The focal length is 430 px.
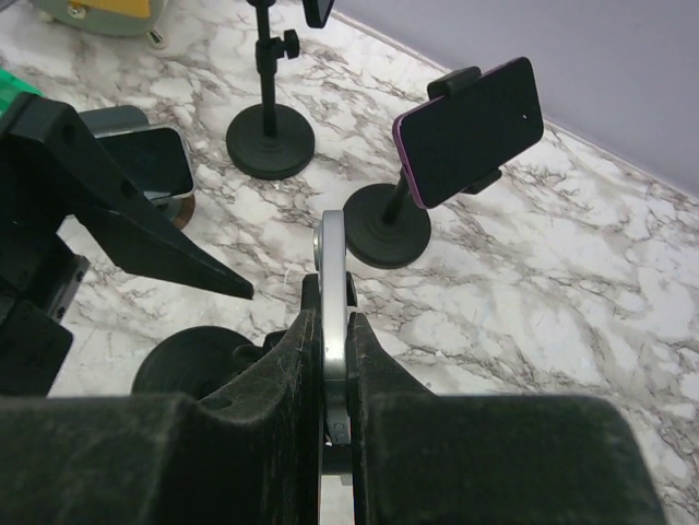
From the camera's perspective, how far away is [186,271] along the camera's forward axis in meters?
0.214

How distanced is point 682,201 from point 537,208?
23.2 cm

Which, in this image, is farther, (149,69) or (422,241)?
(149,69)

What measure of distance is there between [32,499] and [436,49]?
719mm

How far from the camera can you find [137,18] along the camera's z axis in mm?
529

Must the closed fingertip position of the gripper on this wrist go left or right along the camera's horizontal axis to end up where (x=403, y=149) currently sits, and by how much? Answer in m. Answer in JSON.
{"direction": "right", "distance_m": 0.041}

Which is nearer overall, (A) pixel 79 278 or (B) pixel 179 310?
(A) pixel 79 278

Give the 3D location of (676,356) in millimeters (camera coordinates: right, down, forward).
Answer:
(399, 111, 521)

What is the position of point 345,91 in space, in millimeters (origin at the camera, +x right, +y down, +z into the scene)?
(-10, -247, 605)

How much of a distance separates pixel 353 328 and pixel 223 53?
605 millimetres

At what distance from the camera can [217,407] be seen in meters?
0.069

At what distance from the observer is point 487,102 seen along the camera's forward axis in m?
0.324

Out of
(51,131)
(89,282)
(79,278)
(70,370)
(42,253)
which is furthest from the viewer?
(89,282)

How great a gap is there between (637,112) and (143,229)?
0.642 meters

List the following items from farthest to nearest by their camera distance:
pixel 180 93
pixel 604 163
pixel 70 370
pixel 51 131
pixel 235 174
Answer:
1. pixel 604 163
2. pixel 180 93
3. pixel 235 174
4. pixel 70 370
5. pixel 51 131

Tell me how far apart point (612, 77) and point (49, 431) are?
0.682 meters

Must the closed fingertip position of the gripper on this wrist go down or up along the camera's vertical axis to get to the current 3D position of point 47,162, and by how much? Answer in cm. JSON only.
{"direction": "up", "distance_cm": 5.8}

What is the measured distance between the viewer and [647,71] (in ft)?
1.724

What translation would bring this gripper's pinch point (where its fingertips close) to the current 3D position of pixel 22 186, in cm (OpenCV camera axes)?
(-11.7, -4.9, 0.9)

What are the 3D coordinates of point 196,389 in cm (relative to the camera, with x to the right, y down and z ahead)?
(-12.2, 9.7, 33.2)

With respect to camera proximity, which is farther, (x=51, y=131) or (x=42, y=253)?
(x=42, y=253)

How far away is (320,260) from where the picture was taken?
0.147 metres

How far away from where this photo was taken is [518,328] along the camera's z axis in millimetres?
507

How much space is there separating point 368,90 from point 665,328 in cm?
50.3

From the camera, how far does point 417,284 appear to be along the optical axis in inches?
20.08

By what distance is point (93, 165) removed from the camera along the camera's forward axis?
16.9cm

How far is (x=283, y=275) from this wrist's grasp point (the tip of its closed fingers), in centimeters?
35.2
